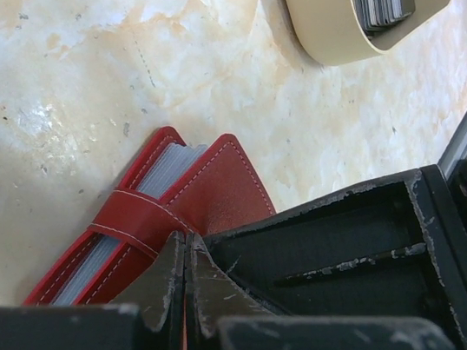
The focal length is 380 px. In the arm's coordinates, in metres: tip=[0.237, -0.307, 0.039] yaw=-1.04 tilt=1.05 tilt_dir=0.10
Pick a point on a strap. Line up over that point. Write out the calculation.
Strap: pixel (134, 219)
Where the gripper would land: (144, 237)
Offset right in the picture ≈ -0.020 m
Offset up in the picture ≈ 0.009 m
Picture right, in the arm's axes = (cos(yaw), sin(yaw)) = (cos(-1.04), sin(-1.04)) = (0.506, -0.862)
Picture up, in the arm's axes = (-sin(yaw), cos(yaw)) = (0.862, 0.506)
Move = offset right × picture right + offset up × picture up = -0.020 × (0.506, -0.862) + 0.009 × (0.862, 0.506) = (-0.002, 0.022) m
Target = tip + move = (0.237, -0.307) + (-0.002, 0.022) = (0.235, -0.285) m
Length of the move = √((-0.002)² + 0.022²) = 0.022 m
Lined up before the move (within 0.02 m)? 0.022 ≥ 0.02, so no
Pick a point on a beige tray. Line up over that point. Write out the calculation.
Beige tray: pixel (336, 43)
Where the gripper would land: (144, 237)
Offset right in the picture ≈ 0.117 m
Offset up in the picture ≈ 0.114 m
Picture right, in the arm's axes = (cos(yaw), sin(yaw)) = (cos(-1.04), sin(-1.04)) = (0.506, -0.862)
Picture up, in the arm's axes = (-sin(yaw), cos(yaw)) = (0.862, 0.506)
Move = offset right × picture right + offset up × picture up = 0.117 × (0.506, -0.862) + 0.114 × (0.862, 0.506) = (0.157, -0.043) m
Target = tip + move = (0.237, -0.307) + (0.157, -0.043) = (0.394, -0.350) m
Length of the move = √(0.157² + (-0.043)²) = 0.163 m
Lined up before the move (within 0.02 m)? 0.163 ≥ 0.02, so no
